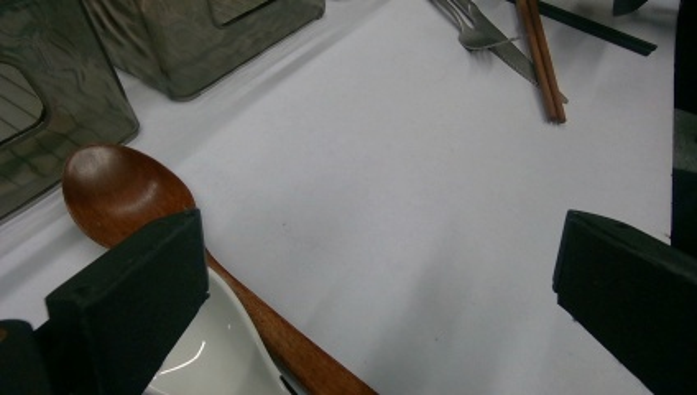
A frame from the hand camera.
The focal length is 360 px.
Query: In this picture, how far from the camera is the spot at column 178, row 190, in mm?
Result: Approximately 159 mm.
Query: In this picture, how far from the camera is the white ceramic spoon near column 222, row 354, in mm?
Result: Approximately 120 mm.
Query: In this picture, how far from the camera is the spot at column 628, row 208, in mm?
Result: Approximately 192 mm.
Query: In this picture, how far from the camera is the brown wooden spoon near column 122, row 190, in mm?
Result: Approximately 152 mm.
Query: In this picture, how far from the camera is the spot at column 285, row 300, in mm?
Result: Approximately 145 mm.
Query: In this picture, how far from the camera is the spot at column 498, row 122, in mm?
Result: Approximately 225 mm.
